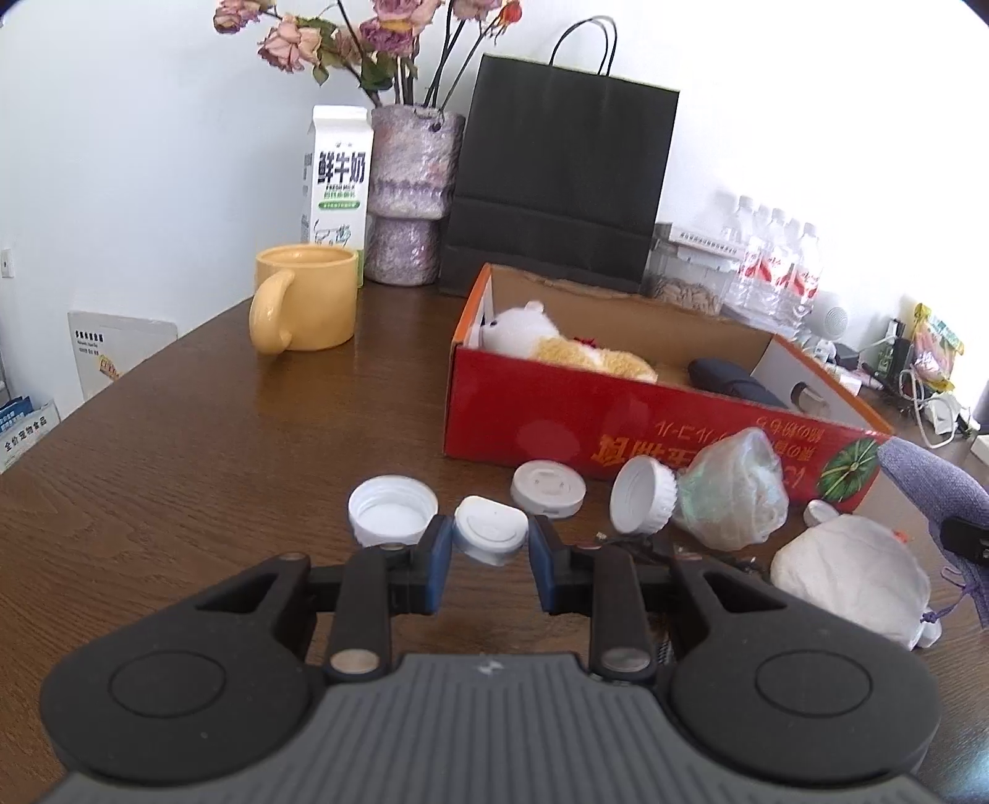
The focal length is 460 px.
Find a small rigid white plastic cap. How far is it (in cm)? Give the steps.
Position in the image: (643, 492)
Endpoints: (638, 533), (649, 456)
Apparent size = √((649 − 638)² + (533 − 456)²) = 78 px
Physical size ≈ 3.9 cm
Distance from the camera = focal length × physical size ÷ apparent size = 460 × 3.9 ÷ 78 = 23.0 cm
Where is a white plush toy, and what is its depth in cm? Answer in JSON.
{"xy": [523, 333], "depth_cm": 31.4}
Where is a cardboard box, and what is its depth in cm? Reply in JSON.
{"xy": [513, 411], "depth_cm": 25.1}
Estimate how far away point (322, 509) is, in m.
0.219
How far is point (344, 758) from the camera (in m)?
0.039
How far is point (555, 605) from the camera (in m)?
0.102
